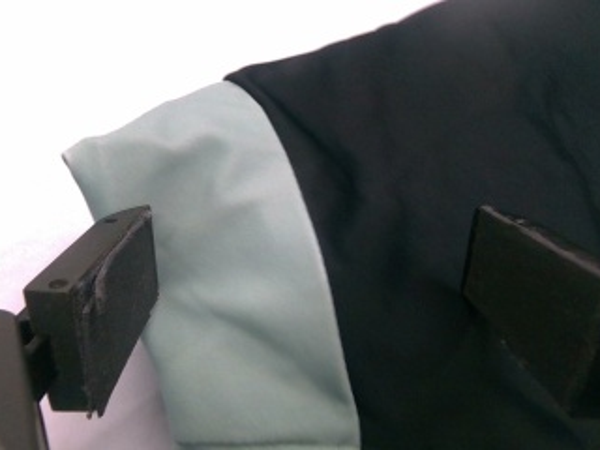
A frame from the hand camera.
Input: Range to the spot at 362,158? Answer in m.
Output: 0.120 meters
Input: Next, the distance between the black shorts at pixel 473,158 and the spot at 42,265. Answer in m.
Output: 0.143 meters
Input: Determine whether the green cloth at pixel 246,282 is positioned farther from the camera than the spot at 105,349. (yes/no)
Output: yes
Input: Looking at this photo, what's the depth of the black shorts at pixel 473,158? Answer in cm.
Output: 14.0 centimeters
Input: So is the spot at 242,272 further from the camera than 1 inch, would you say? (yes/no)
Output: yes
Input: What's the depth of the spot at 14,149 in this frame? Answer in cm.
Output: 13.5 centimeters
